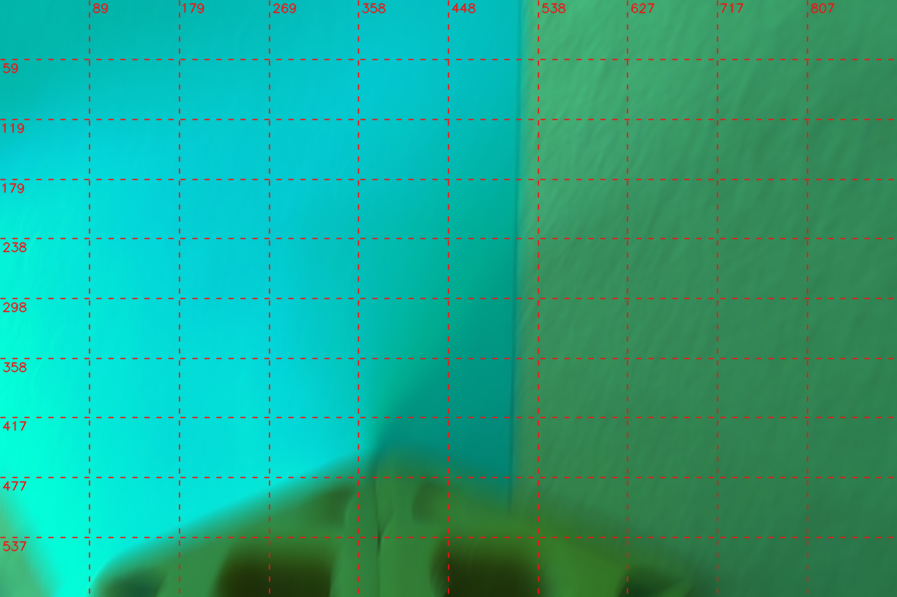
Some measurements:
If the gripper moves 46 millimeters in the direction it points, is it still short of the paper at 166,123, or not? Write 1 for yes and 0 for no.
0

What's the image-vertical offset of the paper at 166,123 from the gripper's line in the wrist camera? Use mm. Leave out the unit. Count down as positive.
-43

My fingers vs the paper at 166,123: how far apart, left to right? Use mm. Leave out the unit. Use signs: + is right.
-28

